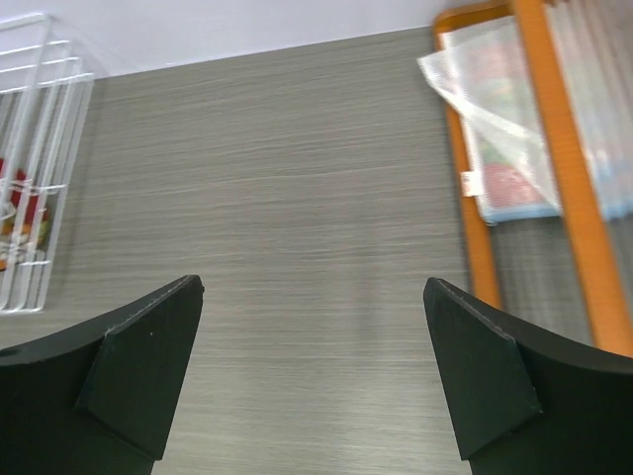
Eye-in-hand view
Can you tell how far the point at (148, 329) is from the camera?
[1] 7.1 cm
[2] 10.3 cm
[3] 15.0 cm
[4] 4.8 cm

2

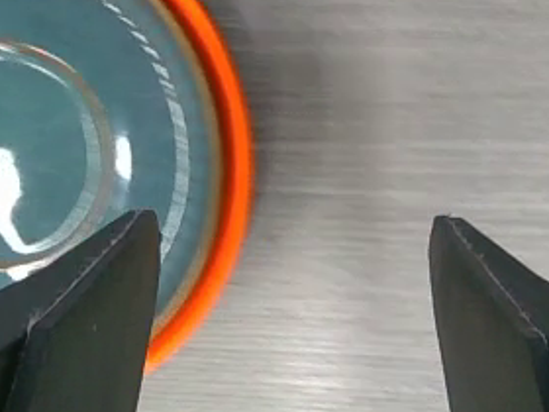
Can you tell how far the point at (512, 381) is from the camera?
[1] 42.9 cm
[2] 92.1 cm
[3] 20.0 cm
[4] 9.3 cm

4

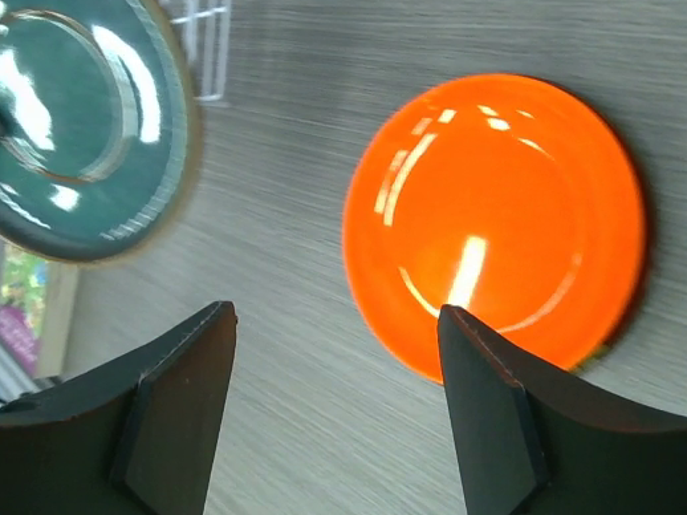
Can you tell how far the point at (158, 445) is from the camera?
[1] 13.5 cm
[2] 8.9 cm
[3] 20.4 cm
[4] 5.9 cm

2

